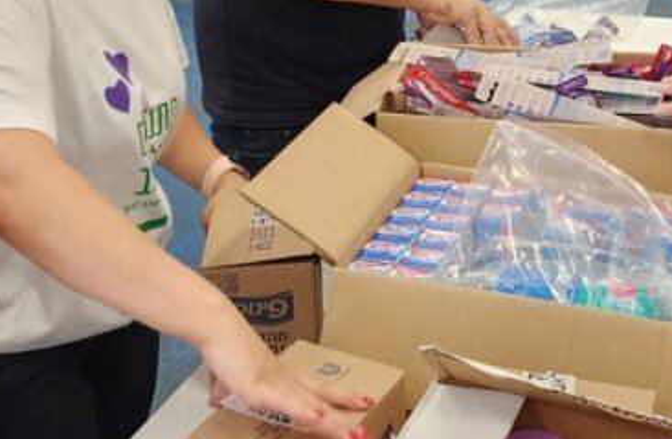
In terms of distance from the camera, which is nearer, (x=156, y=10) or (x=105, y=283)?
(x=105, y=283)

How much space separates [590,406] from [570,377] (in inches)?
1.6

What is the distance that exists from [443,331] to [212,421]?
25 cm

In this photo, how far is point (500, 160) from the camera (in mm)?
1444

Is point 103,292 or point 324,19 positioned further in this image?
point 324,19

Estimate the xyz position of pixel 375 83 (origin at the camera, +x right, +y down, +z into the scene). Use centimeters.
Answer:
(6, -20, 168)

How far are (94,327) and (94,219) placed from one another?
0.32 metres

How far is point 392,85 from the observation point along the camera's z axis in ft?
5.41

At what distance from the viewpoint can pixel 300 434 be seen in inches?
42.5

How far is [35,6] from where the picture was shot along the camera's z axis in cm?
119

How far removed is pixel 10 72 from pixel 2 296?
292mm

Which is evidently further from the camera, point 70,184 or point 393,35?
point 393,35

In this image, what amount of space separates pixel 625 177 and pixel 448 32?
30.7 inches

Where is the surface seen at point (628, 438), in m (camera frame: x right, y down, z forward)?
(0.26, 0.19, 1.05)

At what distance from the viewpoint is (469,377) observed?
1048 mm

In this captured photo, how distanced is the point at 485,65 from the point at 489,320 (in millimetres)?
594

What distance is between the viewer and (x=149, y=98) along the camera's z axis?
4.48 ft

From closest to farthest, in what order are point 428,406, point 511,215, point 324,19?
point 428,406, point 511,215, point 324,19

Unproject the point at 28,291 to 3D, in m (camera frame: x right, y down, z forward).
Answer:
(-0.33, 0.07, 1.33)

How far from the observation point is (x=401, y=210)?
4.66ft

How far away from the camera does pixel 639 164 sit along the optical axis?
4.82 feet

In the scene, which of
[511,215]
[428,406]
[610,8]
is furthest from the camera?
[610,8]

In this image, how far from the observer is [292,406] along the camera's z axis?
1040 millimetres
